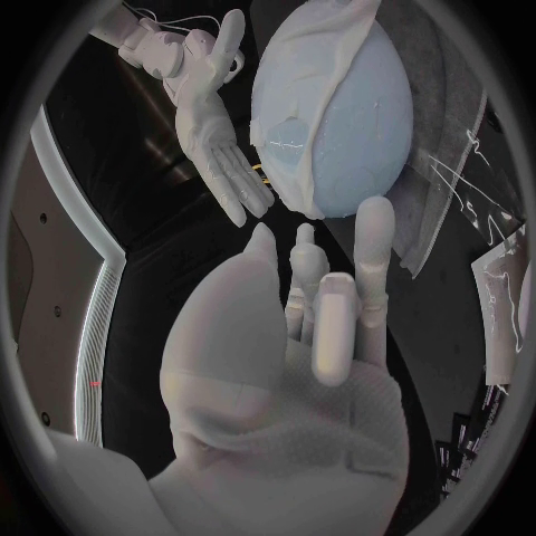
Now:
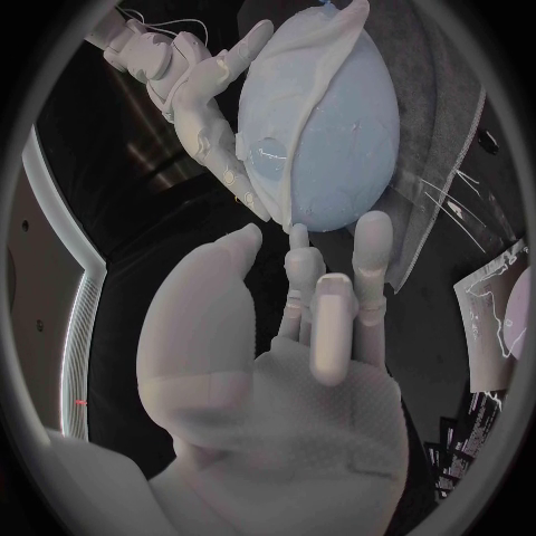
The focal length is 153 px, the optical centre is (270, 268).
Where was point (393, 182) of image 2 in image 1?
[410, 161]
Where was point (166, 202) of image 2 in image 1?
[184, 195]
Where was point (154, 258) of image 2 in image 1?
[172, 249]
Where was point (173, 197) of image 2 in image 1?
[190, 189]
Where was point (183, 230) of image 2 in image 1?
[200, 222]
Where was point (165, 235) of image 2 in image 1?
[183, 226]
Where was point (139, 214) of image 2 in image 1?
[156, 207]
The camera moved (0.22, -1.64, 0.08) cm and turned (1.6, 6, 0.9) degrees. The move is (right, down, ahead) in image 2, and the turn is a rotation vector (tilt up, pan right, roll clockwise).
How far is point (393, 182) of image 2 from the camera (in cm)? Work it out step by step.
Same point in image 1: (410, 161)
Lens distortion: too large to triangulate
Estimated depth ≈ 13.9 cm
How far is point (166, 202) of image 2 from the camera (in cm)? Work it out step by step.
Same point in image 1: (184, 195)
Lens distortion: too large to triangulate
Estimated depth ≈ 101.0 cm
